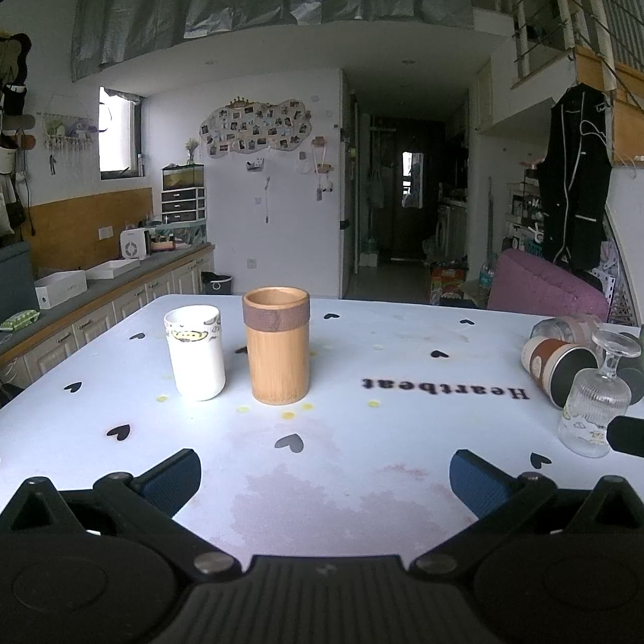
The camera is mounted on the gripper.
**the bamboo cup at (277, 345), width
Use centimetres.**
6.7 centimetres

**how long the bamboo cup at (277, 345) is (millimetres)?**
135 millimetres

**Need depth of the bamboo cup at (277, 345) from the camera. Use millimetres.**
391 millimetres

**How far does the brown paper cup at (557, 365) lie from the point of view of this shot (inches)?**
15.2 inches

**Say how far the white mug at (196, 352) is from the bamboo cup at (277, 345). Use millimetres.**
90 millimetres

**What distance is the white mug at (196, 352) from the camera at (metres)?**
0.393 metres

